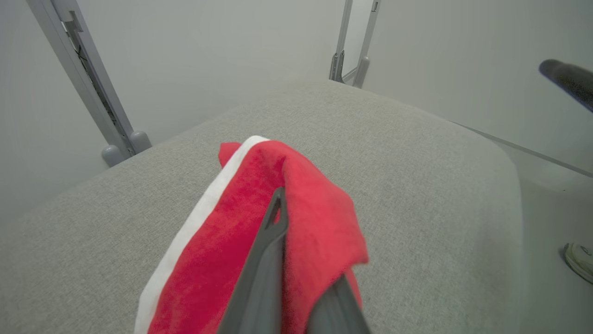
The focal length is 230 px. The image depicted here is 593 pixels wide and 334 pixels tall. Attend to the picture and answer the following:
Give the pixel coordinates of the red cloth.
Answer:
[315, 217]

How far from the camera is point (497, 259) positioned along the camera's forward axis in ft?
0.782

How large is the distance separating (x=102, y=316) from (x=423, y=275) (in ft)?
0.901

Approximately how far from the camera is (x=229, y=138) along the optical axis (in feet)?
1.130

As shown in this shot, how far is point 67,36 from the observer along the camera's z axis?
375 millimetres

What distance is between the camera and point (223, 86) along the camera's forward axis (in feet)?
2.274

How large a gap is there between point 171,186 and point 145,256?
0.090 metres

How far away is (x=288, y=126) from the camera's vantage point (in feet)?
1.238

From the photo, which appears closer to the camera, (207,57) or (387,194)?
(387,194)

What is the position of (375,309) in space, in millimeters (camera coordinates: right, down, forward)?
(67, 111, 188)

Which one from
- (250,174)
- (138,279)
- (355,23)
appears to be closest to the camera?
(250,174)

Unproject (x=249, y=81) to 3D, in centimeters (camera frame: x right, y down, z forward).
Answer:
(-16.0, -32.6, 77.0)

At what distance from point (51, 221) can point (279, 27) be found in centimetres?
79.6

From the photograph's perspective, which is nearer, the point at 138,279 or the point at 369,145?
the point at 138,279

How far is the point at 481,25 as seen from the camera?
73.3cm

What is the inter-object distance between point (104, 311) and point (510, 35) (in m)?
1.154

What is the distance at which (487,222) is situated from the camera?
0.270 meters

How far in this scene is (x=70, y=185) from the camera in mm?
470
